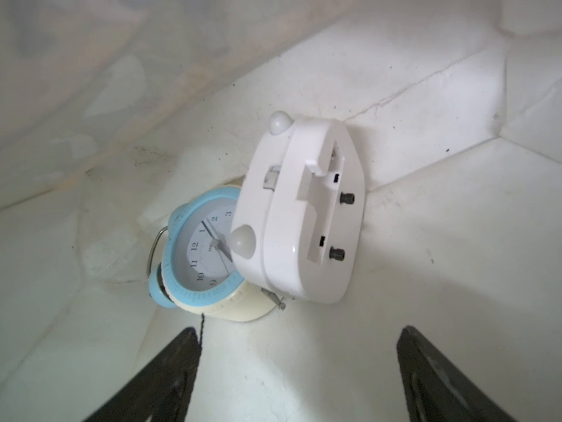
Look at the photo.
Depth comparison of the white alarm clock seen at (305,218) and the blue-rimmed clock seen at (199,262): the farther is the blue-rimmed clock.
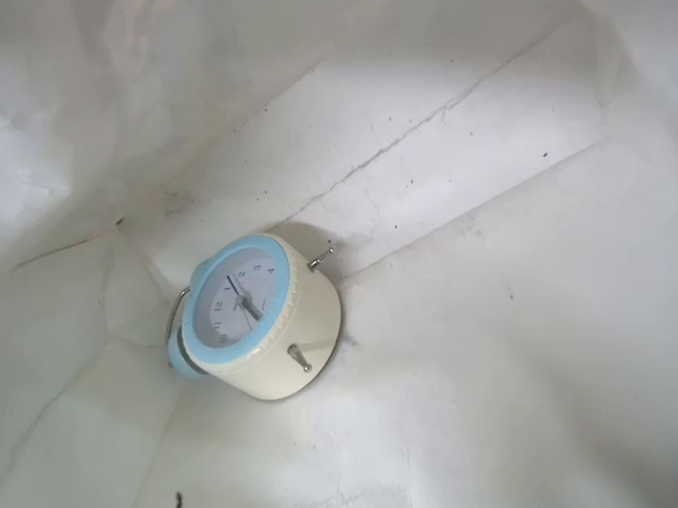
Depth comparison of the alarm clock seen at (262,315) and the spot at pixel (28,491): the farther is the alarm clock seen at (262,315).
